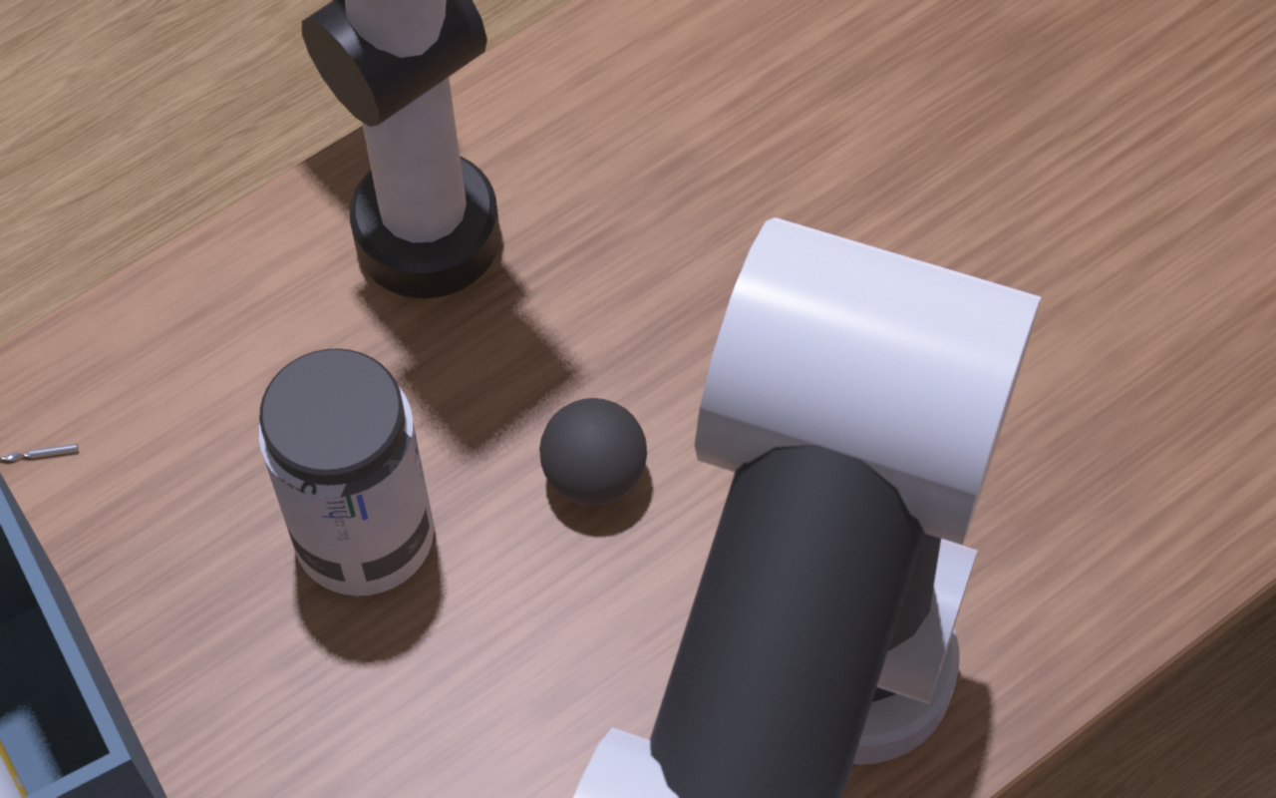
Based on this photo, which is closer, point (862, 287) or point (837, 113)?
point (862, 287)

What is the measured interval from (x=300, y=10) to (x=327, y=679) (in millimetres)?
1235

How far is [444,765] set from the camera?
1154mm

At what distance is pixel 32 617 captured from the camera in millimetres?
1191

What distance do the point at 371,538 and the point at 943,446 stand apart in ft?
1.791

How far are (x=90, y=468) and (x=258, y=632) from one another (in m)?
0.137

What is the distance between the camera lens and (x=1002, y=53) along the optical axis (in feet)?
4.466

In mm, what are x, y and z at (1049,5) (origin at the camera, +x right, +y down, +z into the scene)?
(247, -236, 1378)

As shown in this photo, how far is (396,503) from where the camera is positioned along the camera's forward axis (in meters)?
1.122

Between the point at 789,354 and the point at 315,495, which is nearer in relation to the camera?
the point at 789,354

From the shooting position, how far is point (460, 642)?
118.6cm

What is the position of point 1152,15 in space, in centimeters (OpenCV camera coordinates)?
(30.8, -23.0, 137.4)

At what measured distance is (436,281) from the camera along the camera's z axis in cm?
126.5

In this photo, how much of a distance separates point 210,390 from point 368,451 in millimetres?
211

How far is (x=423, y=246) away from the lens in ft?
4.131

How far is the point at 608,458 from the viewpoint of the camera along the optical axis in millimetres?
1179

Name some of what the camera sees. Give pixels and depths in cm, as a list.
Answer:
- ball [593,451]: 117.7 cm

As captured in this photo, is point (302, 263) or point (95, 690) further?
point (302, 263)
